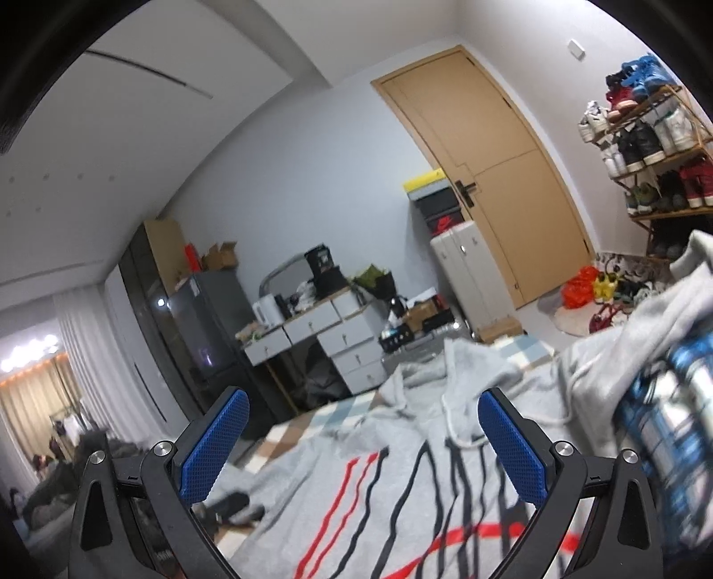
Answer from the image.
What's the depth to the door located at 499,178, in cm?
159.0 cm.
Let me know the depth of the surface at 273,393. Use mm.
1930 mm.
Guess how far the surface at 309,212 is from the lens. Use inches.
76.0 in.
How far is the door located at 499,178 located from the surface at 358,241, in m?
1.117 m.
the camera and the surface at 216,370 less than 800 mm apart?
No.
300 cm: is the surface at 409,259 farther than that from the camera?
No.
